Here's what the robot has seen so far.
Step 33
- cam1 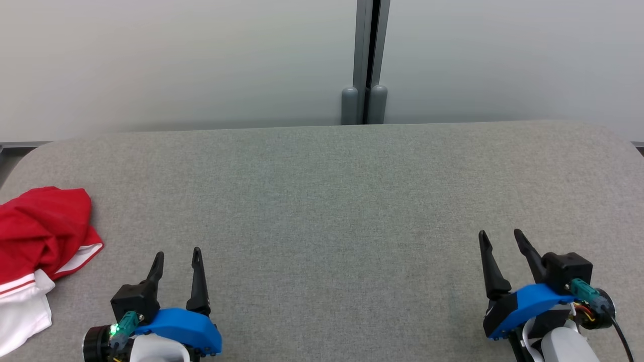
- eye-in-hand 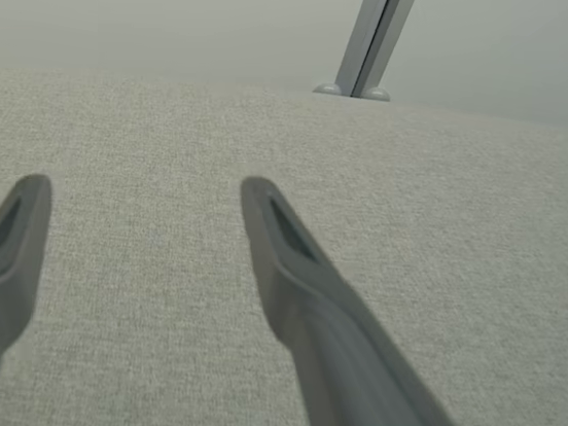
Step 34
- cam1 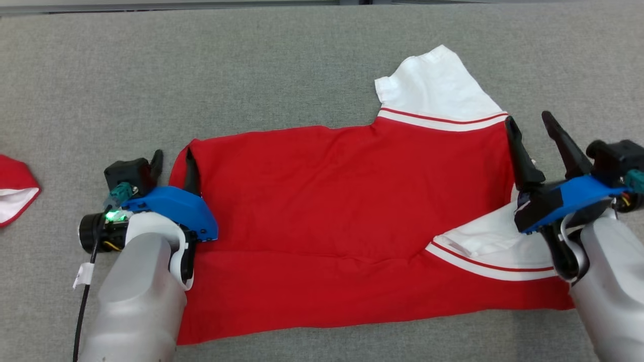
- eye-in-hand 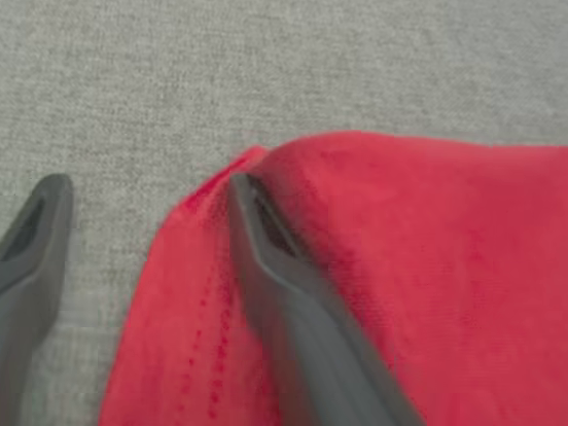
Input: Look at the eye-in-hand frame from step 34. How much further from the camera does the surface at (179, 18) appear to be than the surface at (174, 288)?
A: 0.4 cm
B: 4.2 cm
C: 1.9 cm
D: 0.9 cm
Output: B: 4.2 cm
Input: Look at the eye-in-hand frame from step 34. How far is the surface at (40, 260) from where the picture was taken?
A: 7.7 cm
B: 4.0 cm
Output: A: 7.7 cm
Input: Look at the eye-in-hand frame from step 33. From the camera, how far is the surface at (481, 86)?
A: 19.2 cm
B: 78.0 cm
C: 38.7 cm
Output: B: 78.0 cm
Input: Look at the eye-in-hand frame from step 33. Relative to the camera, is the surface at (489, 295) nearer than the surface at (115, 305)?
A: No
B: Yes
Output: A: No
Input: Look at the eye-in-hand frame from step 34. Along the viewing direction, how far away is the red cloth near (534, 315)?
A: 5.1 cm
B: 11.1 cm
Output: B: 11.1 cm
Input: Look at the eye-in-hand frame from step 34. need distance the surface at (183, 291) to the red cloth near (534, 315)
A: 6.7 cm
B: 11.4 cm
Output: A: 6.7 cm
